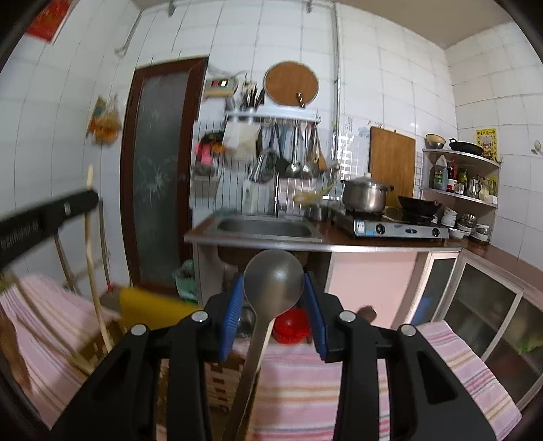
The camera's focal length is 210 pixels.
- Estimate how far from the lens the metal spoon at (272, 288) is. Report lengths in centimeters. Number only.
= 11.6
- What depth does the camera see the spot at (186, 215) at, in centimeters? Number only.
= 137.8
- From the camera's viewpoint, is the spot at (369, 120) closer in than the spot at (349, 246)? Reply YES or NO.
= NO.
- How far does the spot at (287, 103) lie from the point of view of this shot, in centimeters? Number only.
= 120.7
- Compute the depth of the spot at (339, 208) in camera coordinates. Report lengths in centimeters. Number only.
= 119.1
